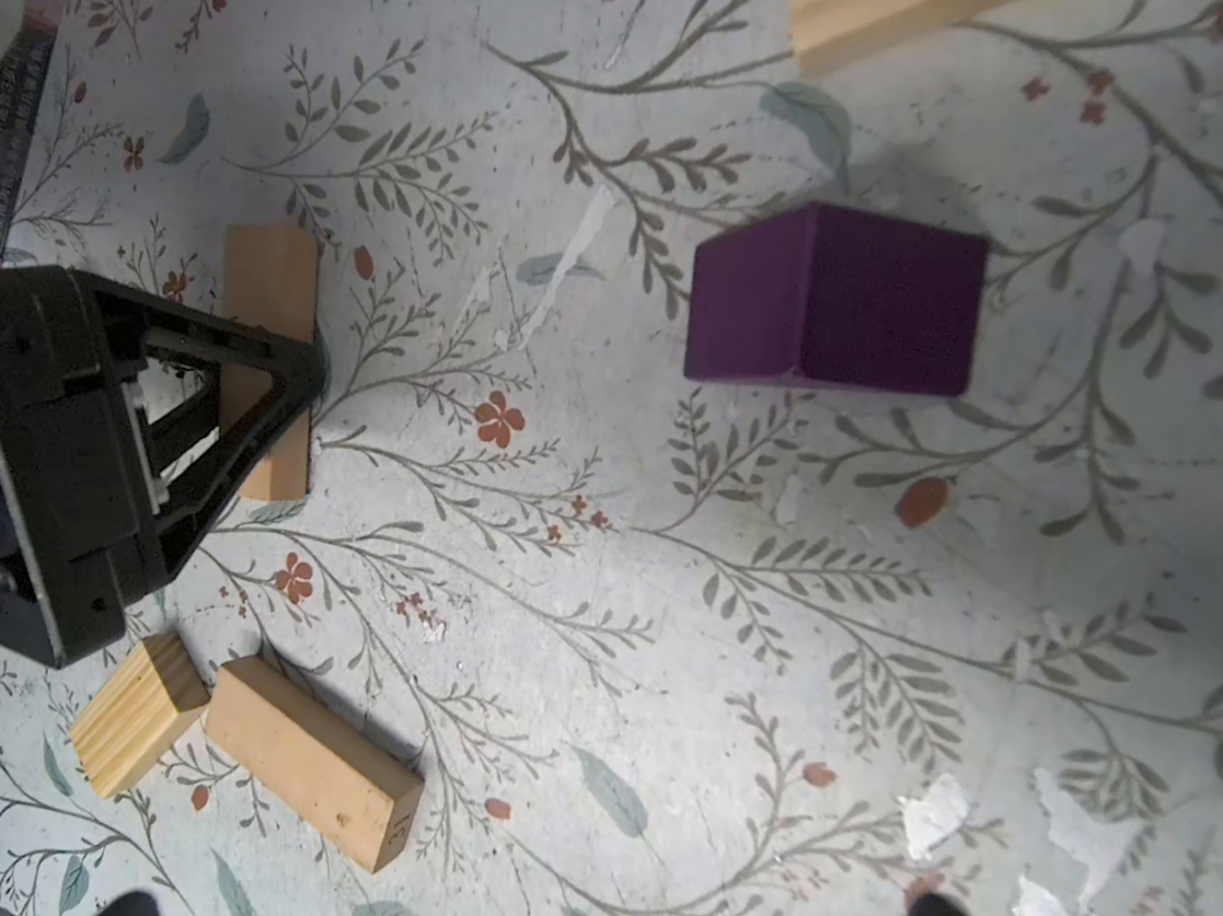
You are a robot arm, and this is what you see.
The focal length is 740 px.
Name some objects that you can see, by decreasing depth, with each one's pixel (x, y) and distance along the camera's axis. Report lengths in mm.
- wooden block: [358, 796]; 212 mm
- purple cube: [815, 294]; 132 mm

